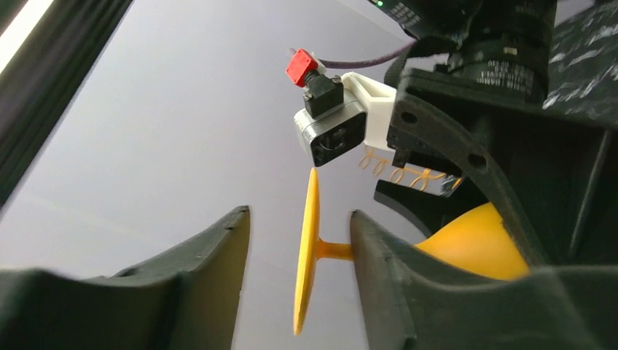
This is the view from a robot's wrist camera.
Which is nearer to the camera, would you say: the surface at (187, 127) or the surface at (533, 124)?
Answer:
The surface at (533, 124)
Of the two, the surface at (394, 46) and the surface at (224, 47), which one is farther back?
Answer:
The surface at (394, 46)
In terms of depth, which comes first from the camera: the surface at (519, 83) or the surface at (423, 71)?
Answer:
The surface at (423, 71)
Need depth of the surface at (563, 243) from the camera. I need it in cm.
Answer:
11.4cm
